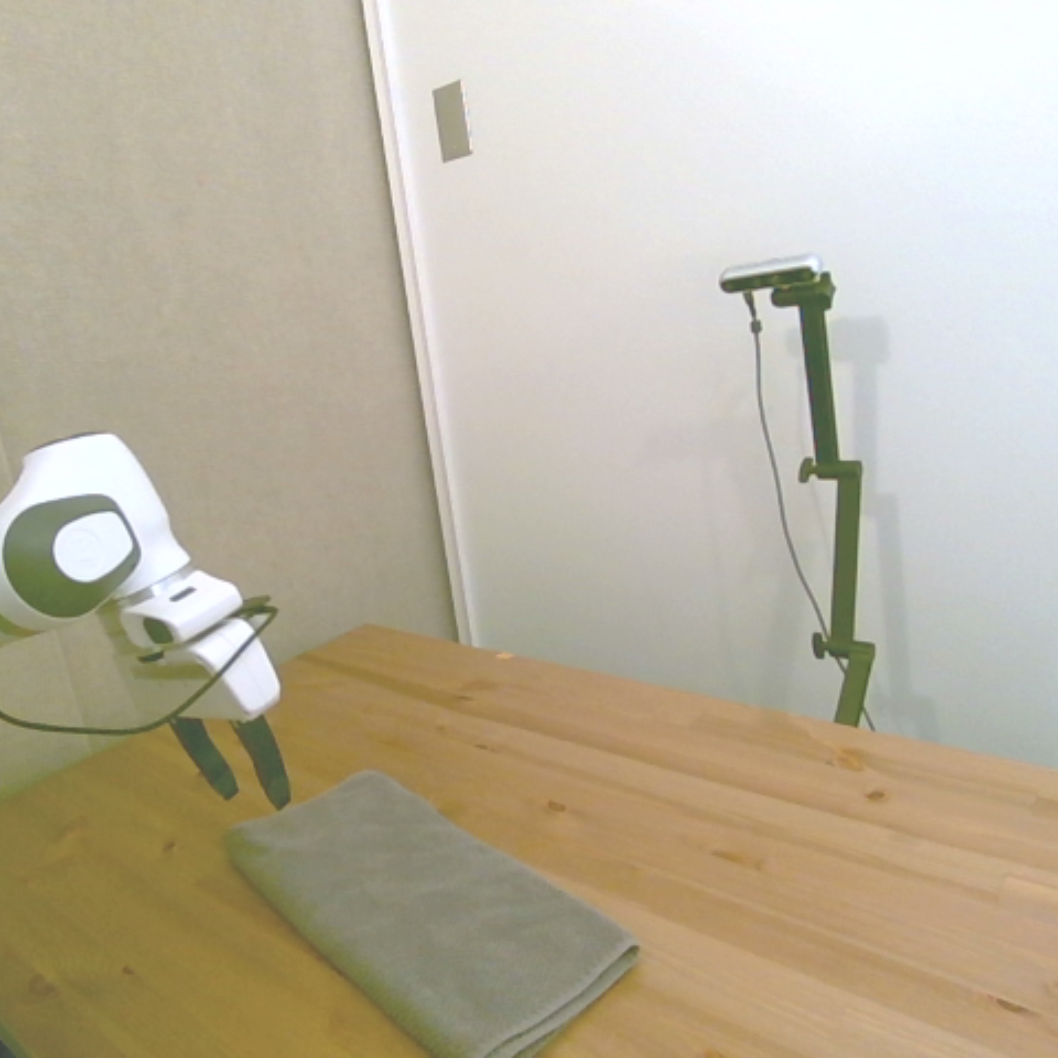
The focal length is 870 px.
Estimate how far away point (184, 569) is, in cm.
70.5
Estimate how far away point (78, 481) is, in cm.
64.0
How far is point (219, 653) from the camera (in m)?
0.660
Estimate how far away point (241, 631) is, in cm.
67.8
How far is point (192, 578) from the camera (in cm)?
70.7
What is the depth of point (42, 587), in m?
0.582
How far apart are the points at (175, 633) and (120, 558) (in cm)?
6.9
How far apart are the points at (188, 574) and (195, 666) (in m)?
0.075
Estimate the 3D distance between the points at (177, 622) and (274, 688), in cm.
9.0
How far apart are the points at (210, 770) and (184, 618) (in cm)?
20.0
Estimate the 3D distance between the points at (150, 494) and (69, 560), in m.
0.108
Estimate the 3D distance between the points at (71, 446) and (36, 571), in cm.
11.7
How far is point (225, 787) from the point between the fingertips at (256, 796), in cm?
4.1
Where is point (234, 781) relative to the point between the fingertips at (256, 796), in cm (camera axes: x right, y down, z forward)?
-2.8, -0.5, 3.0
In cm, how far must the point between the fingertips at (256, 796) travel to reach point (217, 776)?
4.6
